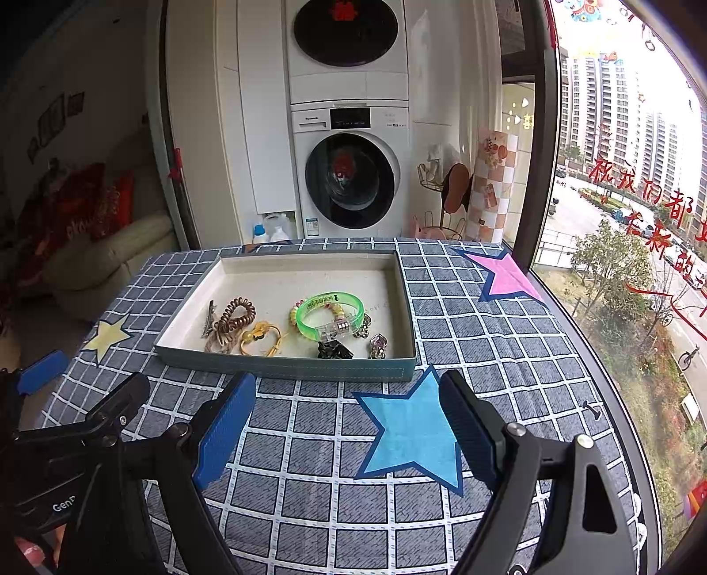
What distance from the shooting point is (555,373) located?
23.7cm

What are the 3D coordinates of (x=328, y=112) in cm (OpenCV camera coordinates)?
(-8.6, -92.7, 109.5)

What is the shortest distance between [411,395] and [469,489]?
0.107 metres

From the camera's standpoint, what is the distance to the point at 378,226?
58.65 inches

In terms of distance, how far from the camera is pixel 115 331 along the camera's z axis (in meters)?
0.325

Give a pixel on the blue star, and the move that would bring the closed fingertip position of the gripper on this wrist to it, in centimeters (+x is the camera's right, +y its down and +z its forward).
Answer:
(411, 438), offset (5.5, 8.0, 7.8)

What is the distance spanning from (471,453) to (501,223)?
111.7 centimetres

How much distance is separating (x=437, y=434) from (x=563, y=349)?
0.214m

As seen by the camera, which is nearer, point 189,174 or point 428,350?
point 428,350

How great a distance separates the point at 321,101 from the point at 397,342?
1.288m

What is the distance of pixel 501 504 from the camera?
0.132 ft

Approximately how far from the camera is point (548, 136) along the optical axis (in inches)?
27.55

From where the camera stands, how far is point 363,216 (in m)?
1.300

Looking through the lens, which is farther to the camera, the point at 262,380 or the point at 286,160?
the point at 286,160

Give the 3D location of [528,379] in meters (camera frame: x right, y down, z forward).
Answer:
(0.197, 0.084, 0.237)

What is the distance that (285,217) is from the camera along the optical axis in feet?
4.908

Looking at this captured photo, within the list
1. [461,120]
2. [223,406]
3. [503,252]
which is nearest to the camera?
[223,406]

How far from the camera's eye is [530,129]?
0.856 meters
